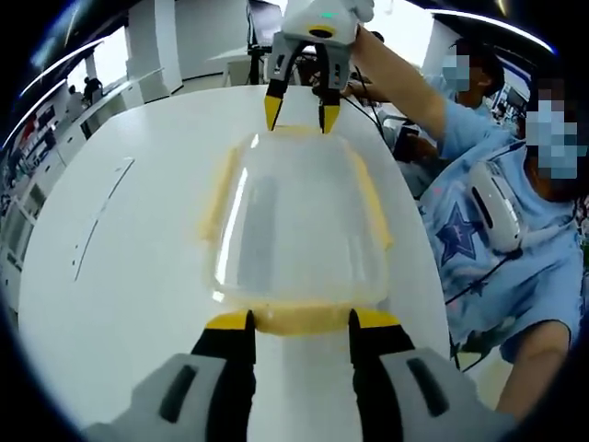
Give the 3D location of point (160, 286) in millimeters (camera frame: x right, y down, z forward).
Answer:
(-163, 77, 174)

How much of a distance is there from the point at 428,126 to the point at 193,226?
1.472ft

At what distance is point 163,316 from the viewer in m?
0.15

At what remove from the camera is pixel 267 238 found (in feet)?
0.72

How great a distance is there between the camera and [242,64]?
4.852ft

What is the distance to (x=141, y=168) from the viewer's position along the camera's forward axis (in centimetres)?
28.6

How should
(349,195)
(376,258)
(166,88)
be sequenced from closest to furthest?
(376,258)
(349,195)
(166,88)

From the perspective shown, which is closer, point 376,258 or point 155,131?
point 376,258

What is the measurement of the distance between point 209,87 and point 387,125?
3426 mm

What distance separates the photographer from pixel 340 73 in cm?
17.9

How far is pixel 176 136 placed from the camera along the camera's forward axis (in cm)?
35.1

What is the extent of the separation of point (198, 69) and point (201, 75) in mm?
173

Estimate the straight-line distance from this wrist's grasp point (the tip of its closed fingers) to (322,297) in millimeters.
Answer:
69

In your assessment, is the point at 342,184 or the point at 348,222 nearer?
the point at 348,222

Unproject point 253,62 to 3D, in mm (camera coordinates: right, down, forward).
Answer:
(-222, -753, 676)

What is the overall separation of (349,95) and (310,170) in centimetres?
46.2

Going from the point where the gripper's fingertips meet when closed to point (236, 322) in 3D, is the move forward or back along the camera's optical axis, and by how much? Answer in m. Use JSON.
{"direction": "back", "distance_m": 0.038}

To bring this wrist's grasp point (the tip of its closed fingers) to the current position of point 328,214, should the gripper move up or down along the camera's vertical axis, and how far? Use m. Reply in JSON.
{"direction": "up", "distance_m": 0.058}

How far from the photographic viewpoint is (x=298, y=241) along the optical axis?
0.719 ft

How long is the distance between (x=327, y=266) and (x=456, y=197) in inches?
11.59

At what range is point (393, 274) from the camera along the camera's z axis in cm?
21.0

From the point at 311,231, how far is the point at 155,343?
0.23 meters

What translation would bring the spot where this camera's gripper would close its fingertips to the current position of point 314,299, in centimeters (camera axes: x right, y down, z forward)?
(1.7, 2.8, 5.8)

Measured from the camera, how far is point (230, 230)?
225 millimetres

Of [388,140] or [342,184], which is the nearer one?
[342,184]

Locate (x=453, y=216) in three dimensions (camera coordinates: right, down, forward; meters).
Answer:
(0.282, -0.007, 0.276)

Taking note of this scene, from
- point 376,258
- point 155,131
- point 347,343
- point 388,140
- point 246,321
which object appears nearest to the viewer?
point 246,321
